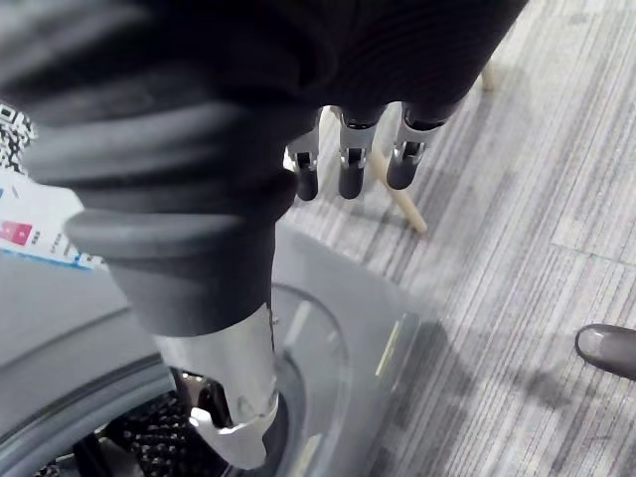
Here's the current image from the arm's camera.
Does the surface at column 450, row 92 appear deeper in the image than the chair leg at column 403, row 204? No
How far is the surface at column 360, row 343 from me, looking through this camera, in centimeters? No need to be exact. 39 centimeters
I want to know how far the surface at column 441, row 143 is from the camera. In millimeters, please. 669 millimeters
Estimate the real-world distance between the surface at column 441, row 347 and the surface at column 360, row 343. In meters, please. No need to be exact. 0.25 meters
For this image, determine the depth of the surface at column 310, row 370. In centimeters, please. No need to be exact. 32 centimeters
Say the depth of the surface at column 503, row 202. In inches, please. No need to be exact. 22 inches
